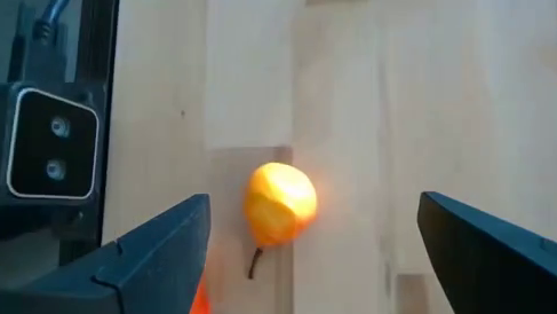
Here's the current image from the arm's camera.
### Would you say pixel (470, 241) is behind the yellow-orange pear seen at (279, 203), depth-wise, from the camera's view? (yes/no)
no

### Of pixel (47, 242) and pixel (87, 297), which lies nearer to the camera?
Pixel (87, 297) is nearer.

### depth from camera for pixel (40, 9)
Report lengths in inches.
Roughly 9.3 inches from the viewpoint.

### What's farther from the viewpoint: pixel (151, 306) or pixel (221, 220)?
Pixel (221, 220), by depth.

### From this vantage point, how far off is pixel (350, 161)? Report lengths in inches.
It's 6.5 inches away.

### What distance separates the yellow-orange pear seen at (279, 203) from pixel (40, 9)? Report lengths in inches.
8.4 inches

